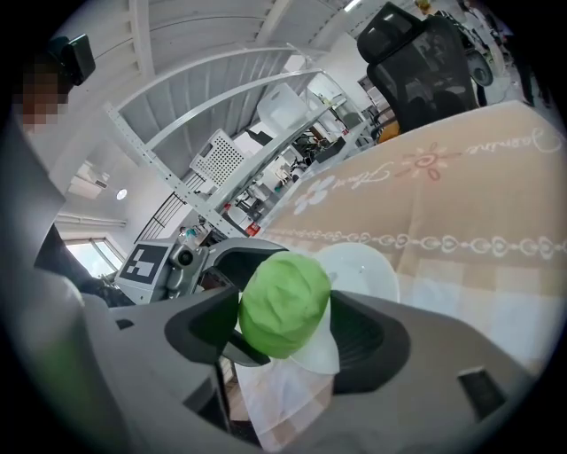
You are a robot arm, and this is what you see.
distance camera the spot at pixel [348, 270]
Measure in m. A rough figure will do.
~0.15 m

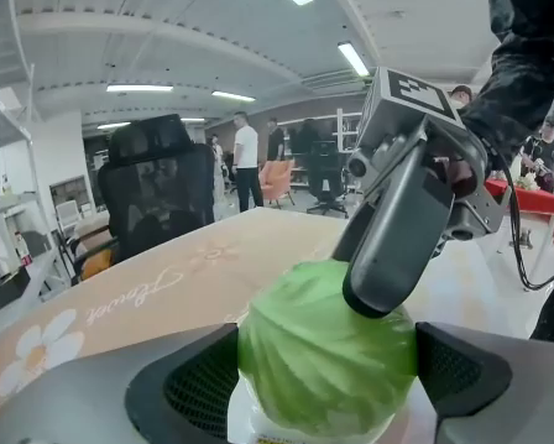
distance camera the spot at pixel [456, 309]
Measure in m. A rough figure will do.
~0.14 m

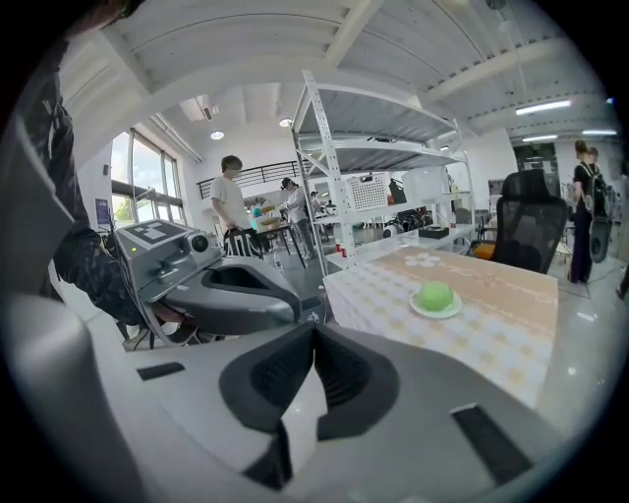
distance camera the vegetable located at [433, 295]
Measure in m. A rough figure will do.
~0.32 m

